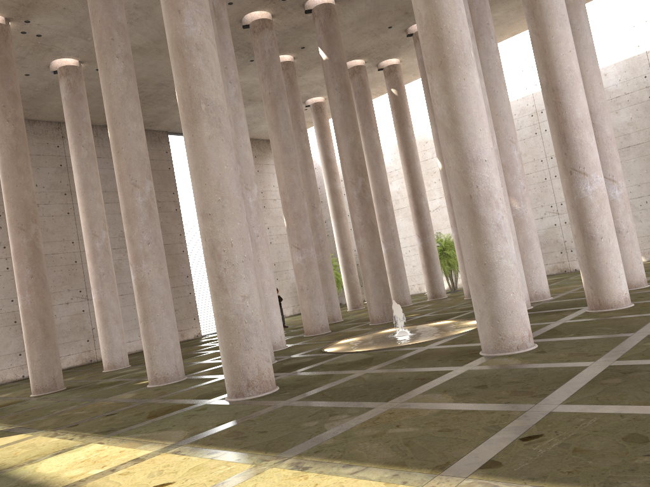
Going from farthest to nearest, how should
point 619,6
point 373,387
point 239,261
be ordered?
point 619,6, point 239,261, point 373,387

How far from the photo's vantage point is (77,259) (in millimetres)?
23998

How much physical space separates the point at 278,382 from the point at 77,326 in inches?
656

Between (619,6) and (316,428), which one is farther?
(619,6)

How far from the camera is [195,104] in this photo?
9.10 meters

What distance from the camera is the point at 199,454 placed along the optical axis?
6044 mm

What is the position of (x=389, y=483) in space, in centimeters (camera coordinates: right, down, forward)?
(48, 180, 423)

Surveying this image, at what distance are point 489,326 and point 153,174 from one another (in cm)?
2222

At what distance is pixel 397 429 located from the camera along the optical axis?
221 inches

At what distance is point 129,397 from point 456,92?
333 inches

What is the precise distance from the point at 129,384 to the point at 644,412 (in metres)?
11.6

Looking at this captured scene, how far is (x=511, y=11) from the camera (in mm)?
21632

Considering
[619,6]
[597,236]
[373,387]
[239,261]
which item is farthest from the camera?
[619,6]

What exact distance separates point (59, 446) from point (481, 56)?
45.9 ft

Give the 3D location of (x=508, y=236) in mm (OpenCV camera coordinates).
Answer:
(2846, -113, 8718)

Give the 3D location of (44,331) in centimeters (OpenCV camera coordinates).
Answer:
(-751, 235, 1505)

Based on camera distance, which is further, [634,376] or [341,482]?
[634,376]

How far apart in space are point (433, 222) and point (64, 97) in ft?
59.8

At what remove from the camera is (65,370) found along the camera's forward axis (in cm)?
2247

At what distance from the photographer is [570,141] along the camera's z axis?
37.3 feet

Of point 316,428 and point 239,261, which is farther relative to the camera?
point 239,261

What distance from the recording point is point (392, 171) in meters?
30.9

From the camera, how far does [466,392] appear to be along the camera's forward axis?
6.59 metres
